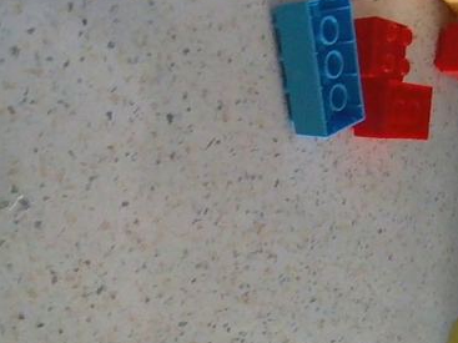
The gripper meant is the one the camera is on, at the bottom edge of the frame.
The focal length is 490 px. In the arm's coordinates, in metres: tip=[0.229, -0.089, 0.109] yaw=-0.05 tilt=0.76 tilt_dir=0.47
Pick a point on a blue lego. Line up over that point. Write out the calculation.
Blue lego: at (315, 30)
Spot straight below the gripper: (25, 232)
Gap right in the image ≈ 0.126 m
Gap up in the image ≈ 0.077 m
Image right, in the arm's axes = (cos(yaw), sin(yaw)) = (cos(-0.05), sin(-0.05)) = (0.999, -0.050)
Image up, in the arm's axes = (-sin(yaw), cos(yaw)) = (0.050, 0.999)
Move = gap right × image right + gap up × image up = 0.126 × (0.999, -0.050) + 0.077 × (0.050, 0.999) = (0.130, 0.071) m
Target = tip + move = (0.229, -0.089) + (0.130, 0.071) = (0.359, -0.018) m
Length of the move = √(0.130² + 0.071²) = 0.148 m
Already lined up (within 0.02 m)? 0.148 ≥ 0.02, so no
